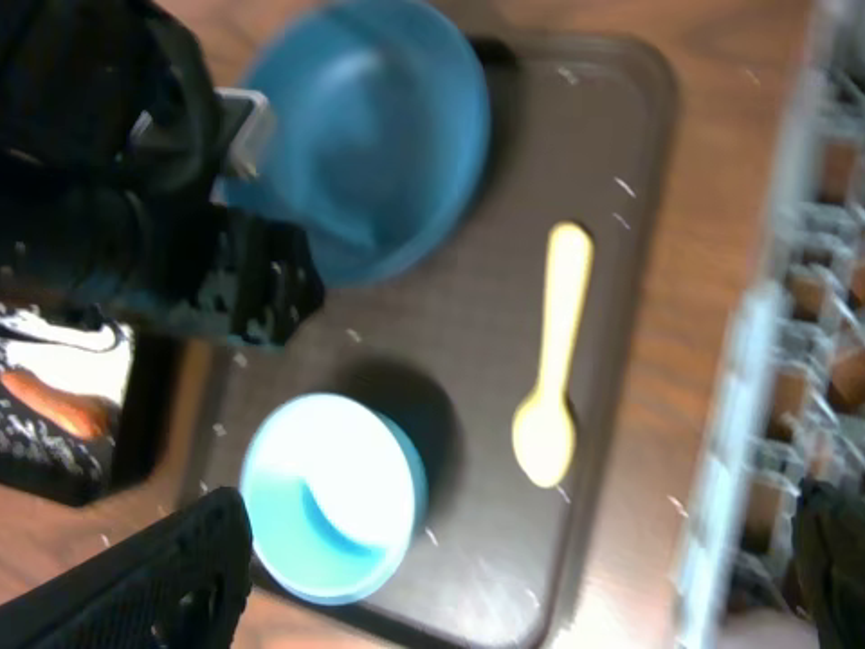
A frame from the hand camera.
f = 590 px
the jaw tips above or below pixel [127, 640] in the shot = Above
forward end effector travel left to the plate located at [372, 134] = 14.9 in
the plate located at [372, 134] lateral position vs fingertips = Left: 4.1 in
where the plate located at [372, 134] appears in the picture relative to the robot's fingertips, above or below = Above
